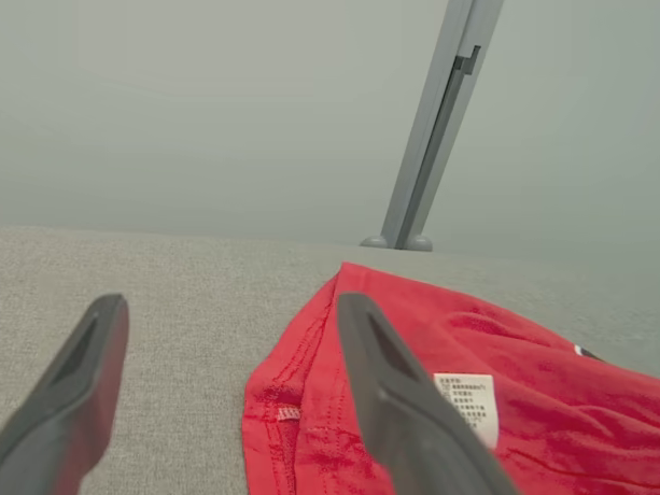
<question>Is the spot at pixel [75, 441] more distant from the camera than 0.03m? Answer yes or no.</question>
<answer>yes</answer>
<question>Out of the spot at pixel [67, 38] and the spot at pixel [614, 482], which is closer in?</question>
<answer>the spot at pixel [614, 482]</answer>
<question>which one closer to camera, the spot at pixel [28, 74] or the spot at pixel [575, 458]?</question>
<answer>the spot at pixel [575, 458]</answer>
<question>Find the distance between the spot at pixel [603, 321] and the spot at pixel [67, 38]. (in metres)</question>
<answer>approx. 0.580m</answer>
<question>Does the spot at pixel [69, 305] fall at a range of less than 0.56m from the camera? Answer yes or no.</question>
<answer>yes</answer>
<question>What's the camera's distance to the spot at pixel [603, 321] (metres)?</question>
<answer>approx. 0.403m</answer>
<question>What distance is there between the spot at pixel [75, 441] and the spot at pixel [69, 305] (metres)?</question>
<answer>approx. 0.245m</answer>
